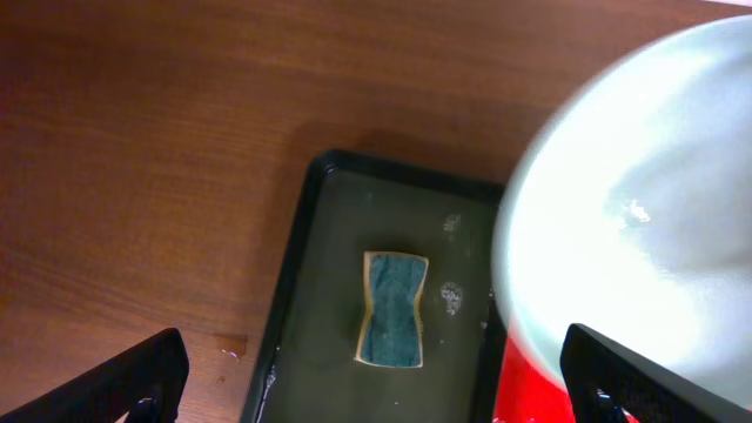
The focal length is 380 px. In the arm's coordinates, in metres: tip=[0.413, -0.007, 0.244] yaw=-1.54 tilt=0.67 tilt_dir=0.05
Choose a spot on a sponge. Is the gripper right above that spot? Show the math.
Sponge: pixel (390, 341)
Where the gripper would land: (379, 310)
Offset right in the image ≈ 0.008 m
Offset up in the image ≈ -0.024 m
Image right, in the arm's axes = (cos(yaw), sin(yaw)) = (cos(-1.54), sin(-1.54)) = (0.031, -1.000)
Image up, in the arm's axes = (-sin(yaw), cos(yaw)) = (1.000, 0.031)
Move = offset right × image right + offset up × image up = 0.008 × (0.031, -1.000) + (-0.024) × (1.000, 0.031) = (-0.024, -0.009) m
Goal = tip + move = (0.413, -0.007) + (-0.024, -0.009) = (0.389, -0.016) m
Distance to move = √((-0.024)² + (-0.009)²) = 0.026 m
Lined up (within 0.02 m)? 0.026 ≥ 0.02, so no
